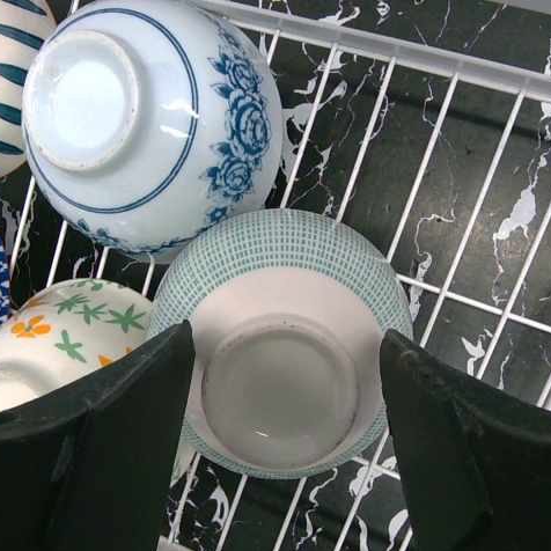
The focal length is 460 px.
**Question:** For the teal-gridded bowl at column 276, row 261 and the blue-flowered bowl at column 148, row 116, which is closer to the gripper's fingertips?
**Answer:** The teal-gridded bowl

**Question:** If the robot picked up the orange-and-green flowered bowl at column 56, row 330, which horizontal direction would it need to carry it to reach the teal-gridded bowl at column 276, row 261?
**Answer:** Right

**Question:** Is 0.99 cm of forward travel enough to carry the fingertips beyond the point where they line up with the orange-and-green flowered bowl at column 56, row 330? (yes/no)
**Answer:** No

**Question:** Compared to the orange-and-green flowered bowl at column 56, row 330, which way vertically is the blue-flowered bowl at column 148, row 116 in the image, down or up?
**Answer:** Up

